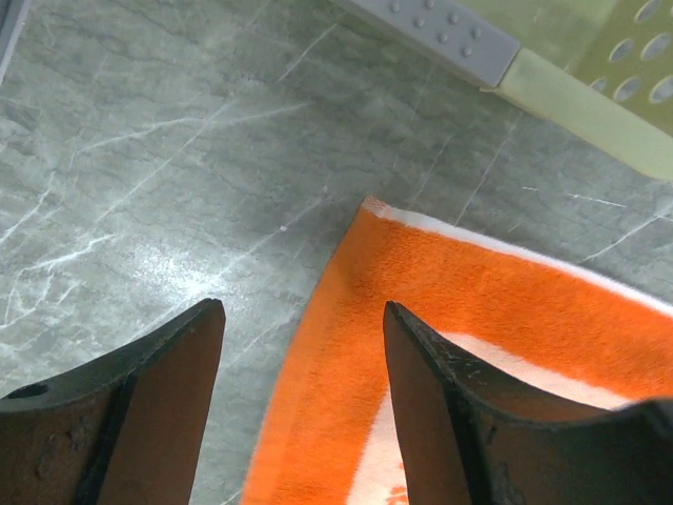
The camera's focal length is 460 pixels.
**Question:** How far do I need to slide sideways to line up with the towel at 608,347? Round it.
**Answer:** That's 6 inches right.

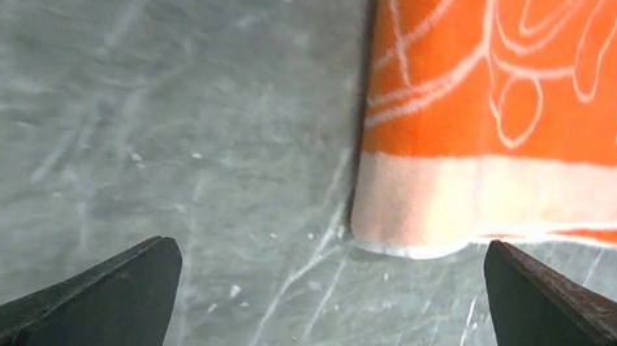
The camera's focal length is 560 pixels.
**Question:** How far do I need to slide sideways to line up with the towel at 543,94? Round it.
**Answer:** That's 5 inches right.

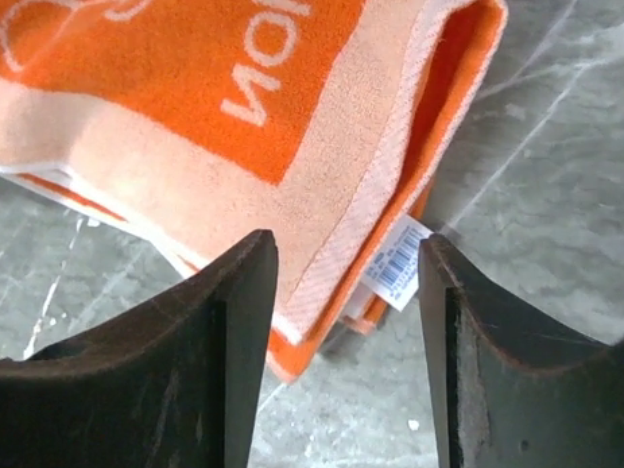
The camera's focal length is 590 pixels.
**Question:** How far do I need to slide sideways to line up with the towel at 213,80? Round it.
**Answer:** That's 3 inches left.

